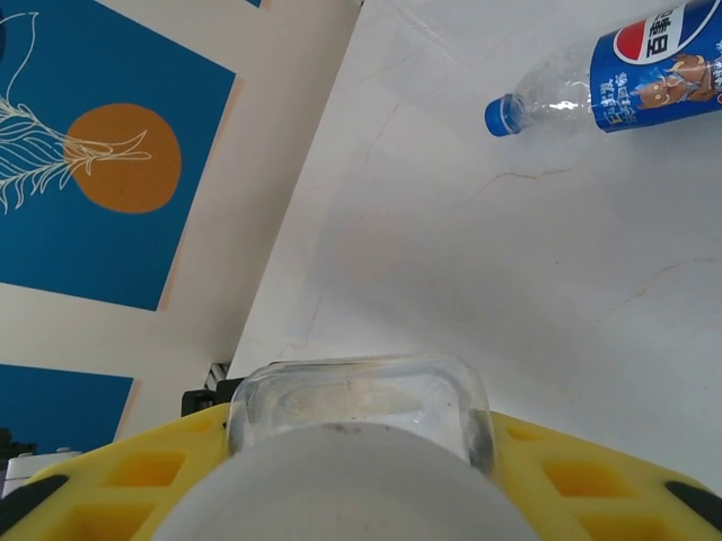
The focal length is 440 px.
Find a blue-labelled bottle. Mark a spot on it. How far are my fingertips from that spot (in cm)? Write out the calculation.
Where the fingertips would meet: pixel (365, 428), depth: about 9.4 cm
Blue-labelled bottle: pixel (652, 72), depth: about 24.7 cm
Forward = object depth - fingertip depth = 24.7 - 9.4 = 15.3 cm
Right of the fingertips: about 16.4 cm
Down from the fingertips: about -14.5 cm
Total distance = sqrt(forward^2 + right^2 + down^2) = sqrt(15.3^2 + 16.4^2 + (-14.5)^2) = 26.7 cm
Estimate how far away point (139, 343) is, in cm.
73.4
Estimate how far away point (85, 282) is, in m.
0.668
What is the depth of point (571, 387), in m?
0.290
